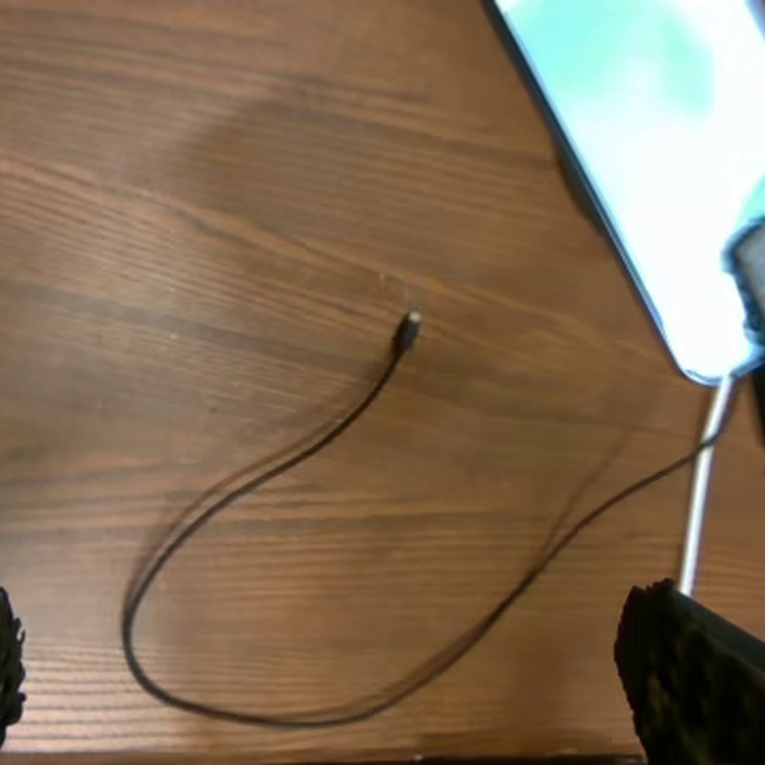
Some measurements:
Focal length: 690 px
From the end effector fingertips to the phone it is 0.205 m.
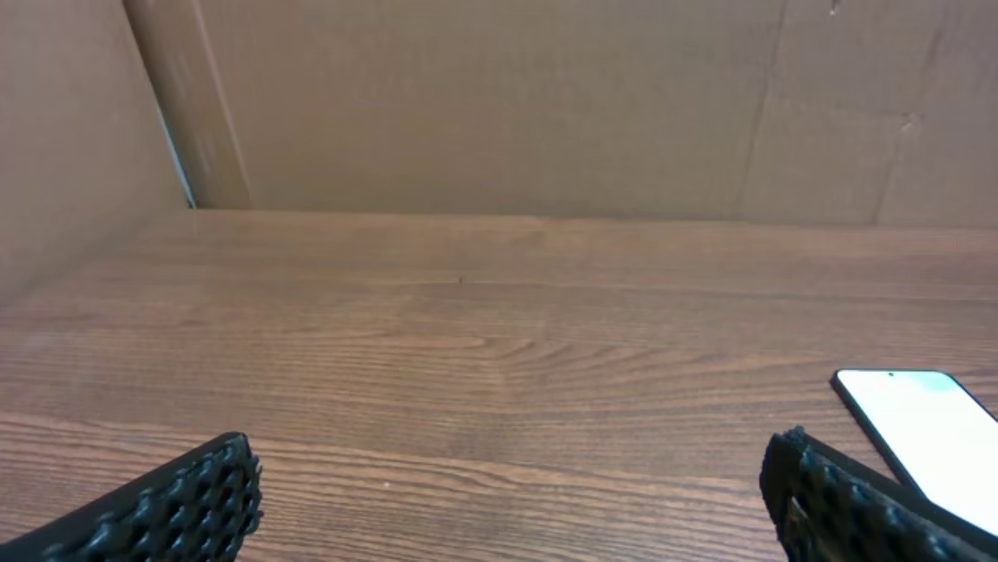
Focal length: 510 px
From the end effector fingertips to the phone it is 0.336 m.
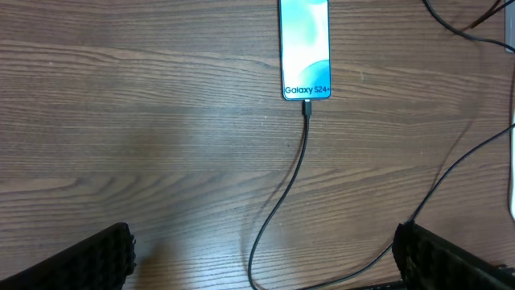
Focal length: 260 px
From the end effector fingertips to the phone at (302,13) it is 0.360 m.
